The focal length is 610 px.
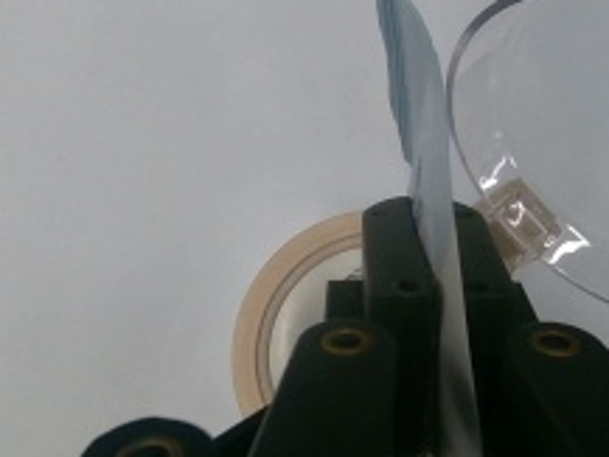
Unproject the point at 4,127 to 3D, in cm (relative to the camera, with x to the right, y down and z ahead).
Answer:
(-12.2, -4.1, 26.7)

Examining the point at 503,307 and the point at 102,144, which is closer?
the point at 503,307

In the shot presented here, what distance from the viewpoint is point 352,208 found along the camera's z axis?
0.261m

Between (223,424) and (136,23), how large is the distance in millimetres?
173

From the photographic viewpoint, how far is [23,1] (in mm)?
276

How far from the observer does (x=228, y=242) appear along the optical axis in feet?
0.849

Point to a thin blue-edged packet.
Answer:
(427, 208)

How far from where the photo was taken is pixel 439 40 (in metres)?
0.272

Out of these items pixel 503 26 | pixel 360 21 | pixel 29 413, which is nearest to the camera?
pixel 503 26

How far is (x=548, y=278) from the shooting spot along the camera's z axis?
25.4 centimetres

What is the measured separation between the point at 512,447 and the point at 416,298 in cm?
2.4

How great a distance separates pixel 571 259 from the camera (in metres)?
0.142

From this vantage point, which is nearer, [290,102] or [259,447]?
[259,447]

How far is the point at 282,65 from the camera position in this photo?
0.271 meters

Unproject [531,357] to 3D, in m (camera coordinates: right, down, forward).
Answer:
(0.028, 0.016, 0.072)

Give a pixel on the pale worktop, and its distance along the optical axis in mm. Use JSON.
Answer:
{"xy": [37, 138], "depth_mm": 267}

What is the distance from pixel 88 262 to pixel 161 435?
0.206 metres

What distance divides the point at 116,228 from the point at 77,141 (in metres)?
0.040

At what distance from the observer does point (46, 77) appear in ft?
0.888
